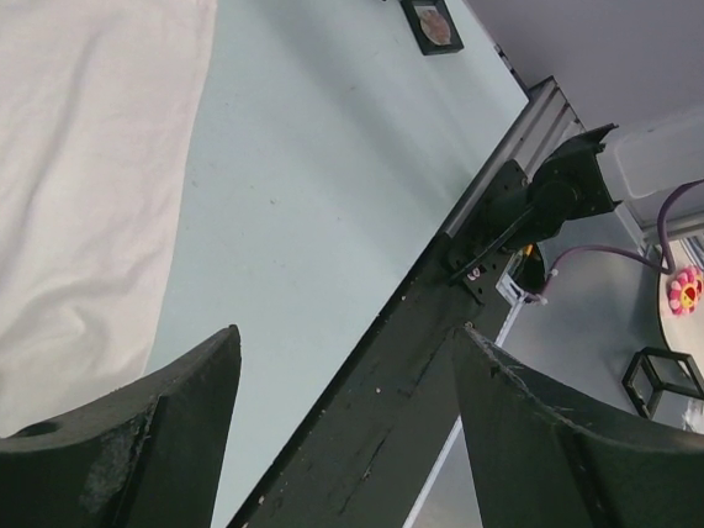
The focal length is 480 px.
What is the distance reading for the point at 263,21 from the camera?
43.3 centimetres

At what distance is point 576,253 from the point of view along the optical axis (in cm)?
63.8

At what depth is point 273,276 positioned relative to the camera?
0.378m

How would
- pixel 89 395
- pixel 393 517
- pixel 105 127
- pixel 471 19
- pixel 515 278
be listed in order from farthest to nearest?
pixel 471 19
pixel 515 278
pixel 393 517
pixel 105 127
pixel 89 395

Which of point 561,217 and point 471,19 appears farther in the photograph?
point 471,19

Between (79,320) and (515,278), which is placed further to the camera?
(515,278)

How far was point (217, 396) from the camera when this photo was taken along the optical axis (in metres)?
0.123

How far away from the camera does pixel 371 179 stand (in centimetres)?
46.3

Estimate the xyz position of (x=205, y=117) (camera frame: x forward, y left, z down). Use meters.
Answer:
(0.377, 0.114, -0.114)

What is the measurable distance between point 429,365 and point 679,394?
0.485 metres

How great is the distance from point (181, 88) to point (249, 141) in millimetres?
63

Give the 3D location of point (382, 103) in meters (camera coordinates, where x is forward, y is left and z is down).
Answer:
(0.498, -0.032, -0.164)

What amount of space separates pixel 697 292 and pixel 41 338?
0.867 metres

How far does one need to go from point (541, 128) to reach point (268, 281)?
0.481 metres

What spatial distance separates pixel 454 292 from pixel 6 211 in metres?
0.376

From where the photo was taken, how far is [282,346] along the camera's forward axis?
367 millimetres

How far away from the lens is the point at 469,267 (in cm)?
49.1

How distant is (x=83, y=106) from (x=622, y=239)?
2.343ft

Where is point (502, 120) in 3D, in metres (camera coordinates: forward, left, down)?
(0.619, -0.192, -0.183)

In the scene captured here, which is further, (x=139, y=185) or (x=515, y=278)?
(x=515, y=278)

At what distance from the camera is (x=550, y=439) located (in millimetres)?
77

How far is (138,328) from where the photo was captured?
30.7 cm

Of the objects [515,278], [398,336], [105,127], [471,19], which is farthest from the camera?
[471,19]
